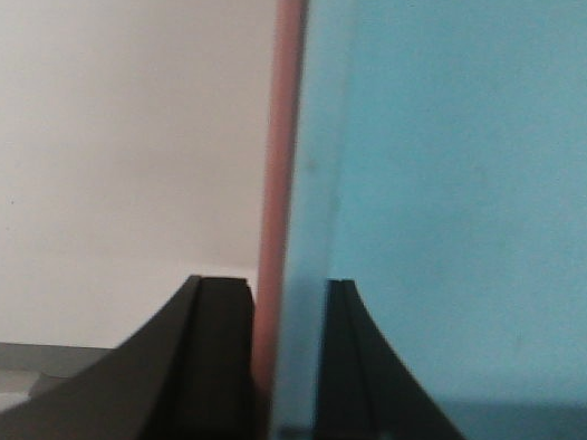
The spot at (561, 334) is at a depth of 0.191 metres.
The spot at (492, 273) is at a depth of 0.178 metres.
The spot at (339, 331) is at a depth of 0.097 metres.
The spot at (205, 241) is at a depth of 0.277 metres.
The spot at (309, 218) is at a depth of 0.093 metres.
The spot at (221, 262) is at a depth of 0.280 metres.
